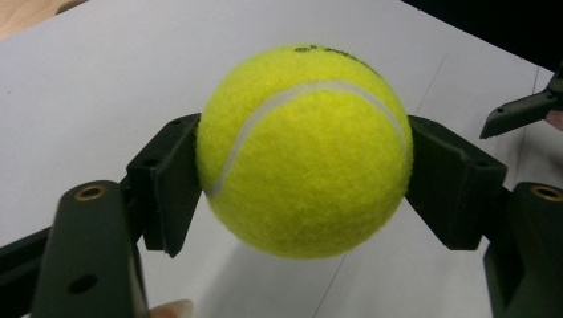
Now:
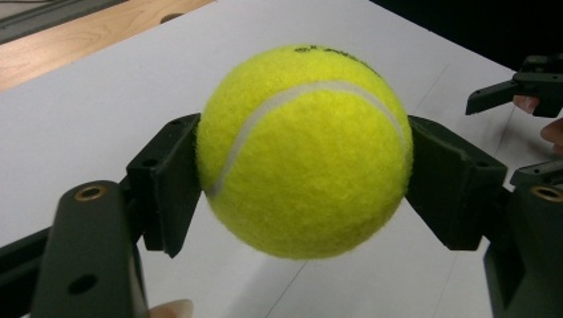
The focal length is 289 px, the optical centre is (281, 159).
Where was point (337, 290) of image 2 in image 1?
out of view
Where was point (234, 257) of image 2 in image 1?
out of view
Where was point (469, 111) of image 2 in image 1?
[487, 134]
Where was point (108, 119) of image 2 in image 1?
out of view
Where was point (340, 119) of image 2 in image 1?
moved
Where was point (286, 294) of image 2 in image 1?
out of view
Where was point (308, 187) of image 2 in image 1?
moved
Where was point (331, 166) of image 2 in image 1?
moved
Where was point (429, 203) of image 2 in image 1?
on the gripper
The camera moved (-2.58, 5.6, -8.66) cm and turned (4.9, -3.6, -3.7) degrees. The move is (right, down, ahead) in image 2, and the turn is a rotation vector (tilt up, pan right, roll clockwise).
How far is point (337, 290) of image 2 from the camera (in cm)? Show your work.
Match in image 1: out of view, so can't triangulate
Depth by eye ≈ 20.2 cm
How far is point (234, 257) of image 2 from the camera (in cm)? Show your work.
Match in image 1: out of view, so can't triangulate
Depth by eye ≈ 20.5 cm
